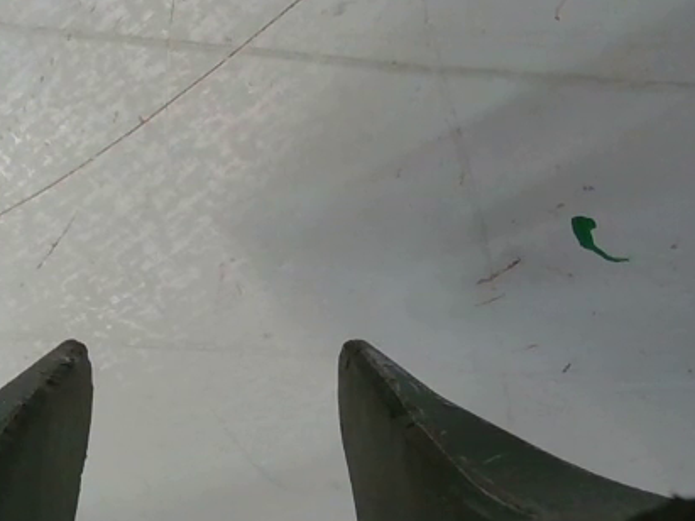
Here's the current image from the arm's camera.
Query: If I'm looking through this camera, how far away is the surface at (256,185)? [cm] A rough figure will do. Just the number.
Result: 16
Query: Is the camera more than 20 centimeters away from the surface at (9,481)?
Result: No
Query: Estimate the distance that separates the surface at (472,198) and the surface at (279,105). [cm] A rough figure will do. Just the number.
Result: 4
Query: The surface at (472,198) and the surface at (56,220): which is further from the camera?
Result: surface at (56,220)
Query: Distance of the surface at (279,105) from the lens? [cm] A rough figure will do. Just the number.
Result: 15
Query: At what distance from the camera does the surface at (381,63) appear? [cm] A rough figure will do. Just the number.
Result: 14
